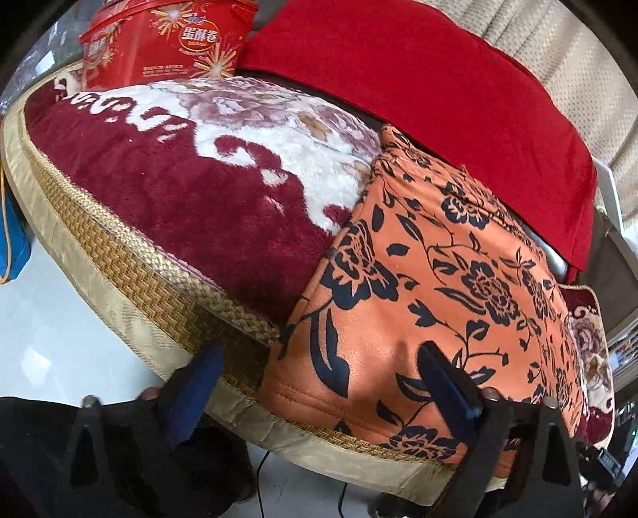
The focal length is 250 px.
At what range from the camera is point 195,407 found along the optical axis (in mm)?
73

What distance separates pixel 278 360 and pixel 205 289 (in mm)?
58

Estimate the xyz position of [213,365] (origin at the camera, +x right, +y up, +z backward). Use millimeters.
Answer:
(-43, -37, -91)

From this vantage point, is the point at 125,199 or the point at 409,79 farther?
the point at 409,79

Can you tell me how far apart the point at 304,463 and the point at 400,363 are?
13.2 cm

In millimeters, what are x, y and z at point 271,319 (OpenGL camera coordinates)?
(-26, -25, -136)

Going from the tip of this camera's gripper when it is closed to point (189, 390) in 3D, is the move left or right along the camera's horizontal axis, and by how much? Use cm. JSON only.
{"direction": "left", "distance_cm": 4.4}

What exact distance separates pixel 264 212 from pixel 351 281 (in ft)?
0.239

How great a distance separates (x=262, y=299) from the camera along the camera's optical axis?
0.449 ft

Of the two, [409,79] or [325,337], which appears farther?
[409,79]

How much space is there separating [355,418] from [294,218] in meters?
0.133

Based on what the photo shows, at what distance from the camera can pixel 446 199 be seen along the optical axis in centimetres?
26.0

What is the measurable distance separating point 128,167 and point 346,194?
0.184m

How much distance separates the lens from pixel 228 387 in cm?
16.3

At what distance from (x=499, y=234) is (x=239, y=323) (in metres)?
0.324

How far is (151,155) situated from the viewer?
0.468ft

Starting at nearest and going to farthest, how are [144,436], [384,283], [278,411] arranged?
[144,436] < [278,411] < [384,283]

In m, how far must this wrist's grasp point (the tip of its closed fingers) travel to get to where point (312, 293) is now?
0.026

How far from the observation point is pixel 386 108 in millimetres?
435

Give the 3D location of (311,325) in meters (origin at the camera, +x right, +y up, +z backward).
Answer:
(-0.003, -0.026, -0.128)

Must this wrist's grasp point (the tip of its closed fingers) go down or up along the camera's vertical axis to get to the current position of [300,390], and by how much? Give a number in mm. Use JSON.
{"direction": "down", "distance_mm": 24}

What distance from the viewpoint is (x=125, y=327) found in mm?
153

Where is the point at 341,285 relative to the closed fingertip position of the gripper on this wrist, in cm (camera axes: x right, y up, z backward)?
(1.4, 2.9, -1.4)

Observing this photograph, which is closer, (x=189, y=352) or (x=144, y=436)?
(x=144, y=436)

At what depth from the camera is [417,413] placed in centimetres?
11.8

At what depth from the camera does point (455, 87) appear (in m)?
0.354

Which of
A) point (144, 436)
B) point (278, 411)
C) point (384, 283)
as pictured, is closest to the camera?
point (144, 436)
